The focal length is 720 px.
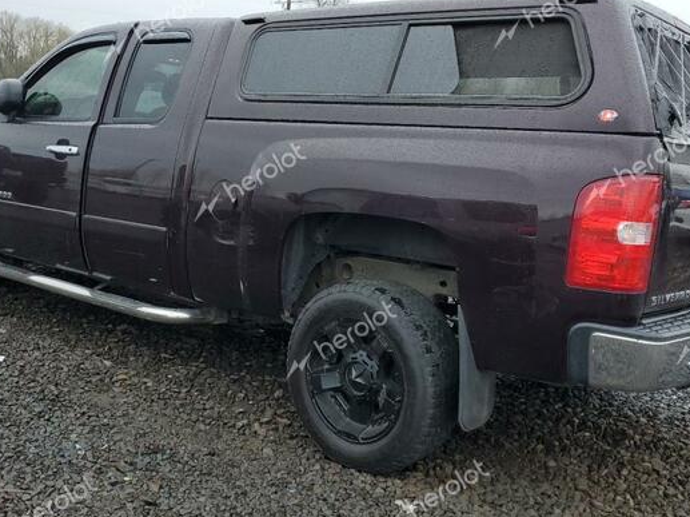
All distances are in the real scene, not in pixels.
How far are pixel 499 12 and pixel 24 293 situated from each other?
13.3ft

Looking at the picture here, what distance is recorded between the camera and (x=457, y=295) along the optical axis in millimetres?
2973

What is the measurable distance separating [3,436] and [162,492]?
859mm

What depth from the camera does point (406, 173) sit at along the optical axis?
2.77m

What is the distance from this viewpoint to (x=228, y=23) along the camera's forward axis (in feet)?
12.1

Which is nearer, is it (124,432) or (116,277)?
(124,432)

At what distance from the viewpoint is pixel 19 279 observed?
14.3 feet

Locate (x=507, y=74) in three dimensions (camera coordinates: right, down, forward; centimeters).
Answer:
(63, -72, 276)

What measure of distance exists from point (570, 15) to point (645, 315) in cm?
113

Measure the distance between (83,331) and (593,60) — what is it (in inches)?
135

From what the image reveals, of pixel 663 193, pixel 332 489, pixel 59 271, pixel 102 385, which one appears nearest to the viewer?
pixel 663 193

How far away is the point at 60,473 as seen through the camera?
289cm

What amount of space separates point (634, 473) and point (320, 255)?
5.51ft

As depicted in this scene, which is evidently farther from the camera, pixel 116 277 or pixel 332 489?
pixel 116 277

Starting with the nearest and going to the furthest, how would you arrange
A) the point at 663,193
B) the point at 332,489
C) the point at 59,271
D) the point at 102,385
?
the point at 663,193
the point at 332,489
the point at 102,385
the point at 59,271

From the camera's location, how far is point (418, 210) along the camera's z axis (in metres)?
2.73

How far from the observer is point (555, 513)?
2.82 meters

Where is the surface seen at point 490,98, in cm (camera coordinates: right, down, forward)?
(55, -61, 271)

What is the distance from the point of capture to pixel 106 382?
3.79m

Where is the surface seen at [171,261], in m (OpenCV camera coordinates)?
(-0.86, 0.01, 3.57)

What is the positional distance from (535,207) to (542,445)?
1380 mm

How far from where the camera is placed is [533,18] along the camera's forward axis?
8.89ft

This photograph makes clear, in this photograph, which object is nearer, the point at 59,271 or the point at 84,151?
the point at 84,151
